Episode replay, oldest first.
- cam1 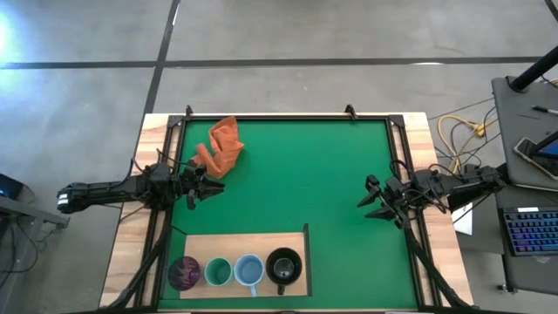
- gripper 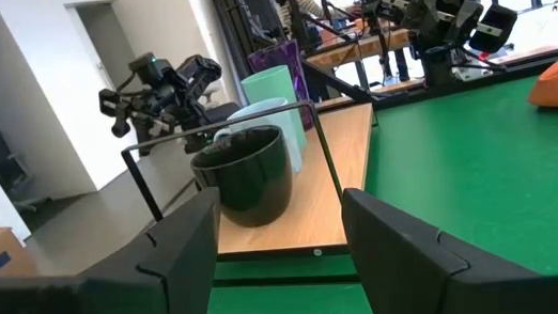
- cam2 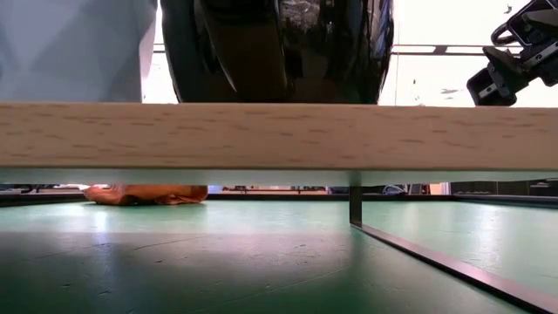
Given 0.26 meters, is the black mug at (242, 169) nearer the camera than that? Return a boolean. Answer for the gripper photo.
False
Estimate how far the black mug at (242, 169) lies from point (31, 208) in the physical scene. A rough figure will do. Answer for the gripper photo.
Approx. 4.5 meters.
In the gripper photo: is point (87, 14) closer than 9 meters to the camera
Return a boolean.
True
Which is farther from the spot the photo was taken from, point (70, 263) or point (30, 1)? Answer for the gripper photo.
Point (30, 1).
